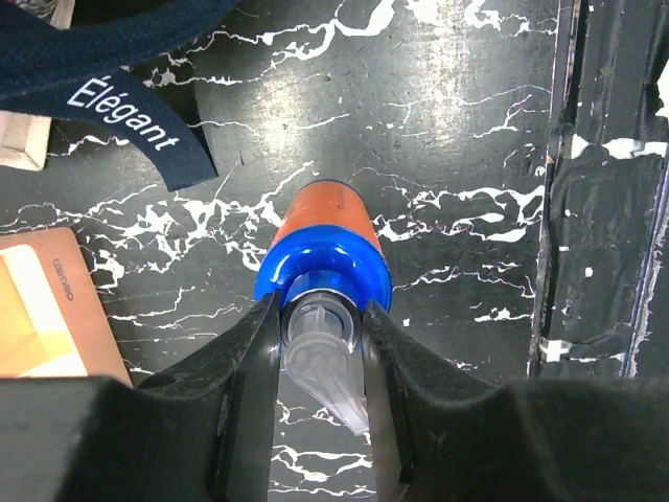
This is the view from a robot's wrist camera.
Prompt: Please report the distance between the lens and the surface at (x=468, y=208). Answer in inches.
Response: About 11.2 inches.

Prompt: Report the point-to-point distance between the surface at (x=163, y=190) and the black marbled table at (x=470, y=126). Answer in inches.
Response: roughly 8.4 inches

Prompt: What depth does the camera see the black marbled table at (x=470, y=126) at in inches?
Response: Roughly 10.5 inches from the viewpoint.

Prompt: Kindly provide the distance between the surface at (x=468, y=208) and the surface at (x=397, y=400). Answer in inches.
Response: Best guess: 10.7 inches.

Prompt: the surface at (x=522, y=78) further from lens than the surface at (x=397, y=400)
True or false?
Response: True

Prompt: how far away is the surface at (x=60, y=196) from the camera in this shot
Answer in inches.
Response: 11.4 inches, roughly.

